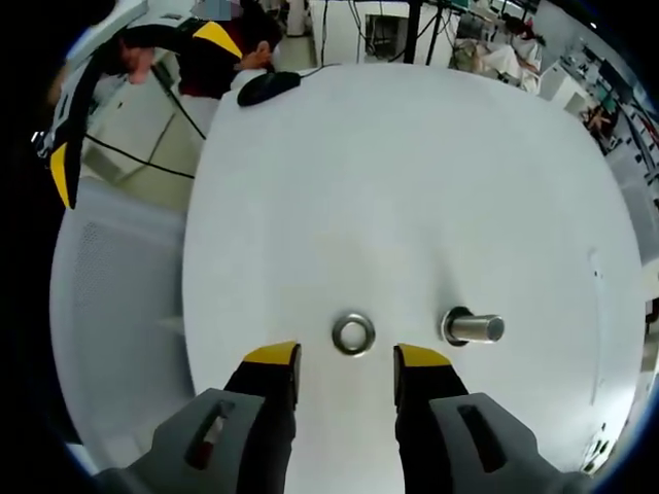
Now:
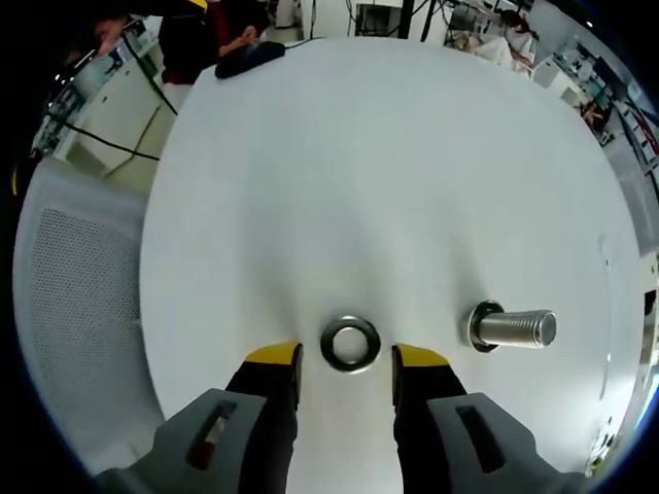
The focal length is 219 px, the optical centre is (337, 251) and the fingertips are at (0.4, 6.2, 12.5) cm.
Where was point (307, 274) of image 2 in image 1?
[318, 284]
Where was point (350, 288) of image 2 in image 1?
[350, 293]
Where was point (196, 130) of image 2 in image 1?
[224, 157]
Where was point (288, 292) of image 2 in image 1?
[303, 298]
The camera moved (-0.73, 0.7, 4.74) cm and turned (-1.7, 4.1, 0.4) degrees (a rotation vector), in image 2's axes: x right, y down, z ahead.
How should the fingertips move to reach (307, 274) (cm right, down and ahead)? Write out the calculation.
Match in image 1: (318, 284)
Lens distortion: small
With the camera's turn undone = (318, 284) rotated by (1.7, -4.1, -0.4) degrees = (302, 278)
Parallax in x = 302 − 307 = -5 px, too small to triangulate
Depth by eye ≈ 13.5 cm
Right of the camera = (x − centre x) × depth / focal length = (307 − 337) × 13.5 / 219 = -1.8 cm
Down from the camera = (y − centre y) × depth / focal length = (274 − 251) × 13.5 / 219 = 1.4 cm
Offset = (right, down, depth) − fingertips = (-1.8, 1.4, 13.5) − (0.4, 6.2, 12.5) = (-2.2, -4.8, 1.0) cm
Between the fingers? no
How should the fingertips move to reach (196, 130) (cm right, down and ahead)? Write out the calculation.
Match in image 1: (224, 157)
Lens distortion: too large to triangulate
Depth by eye ≈ 17.8 cm
Right of the camera ≈ -15.8 cm
Down from the camera ≈ -13.6 cm
Offset = (right, down, depth) − fingertips = (-15.8, -13.6, 17.8) − (0.4, 6.2, 12.5) = (-16.2, -19.8, 5.3) cm
Between the fingers? no
